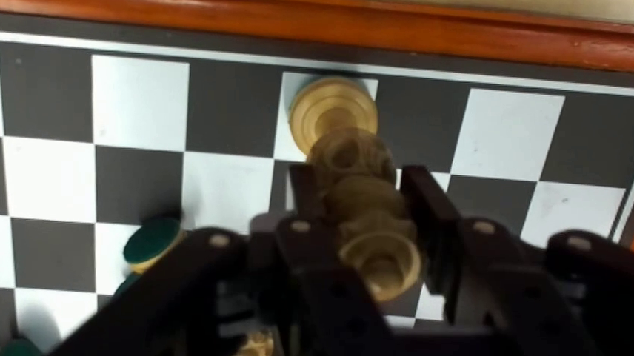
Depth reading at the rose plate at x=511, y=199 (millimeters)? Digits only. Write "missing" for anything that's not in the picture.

missing

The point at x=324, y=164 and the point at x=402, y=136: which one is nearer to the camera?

point at x=324, y=164

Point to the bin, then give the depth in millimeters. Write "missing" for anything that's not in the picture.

missing

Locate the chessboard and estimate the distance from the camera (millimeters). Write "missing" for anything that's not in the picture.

x=232, y=9, 216 mm

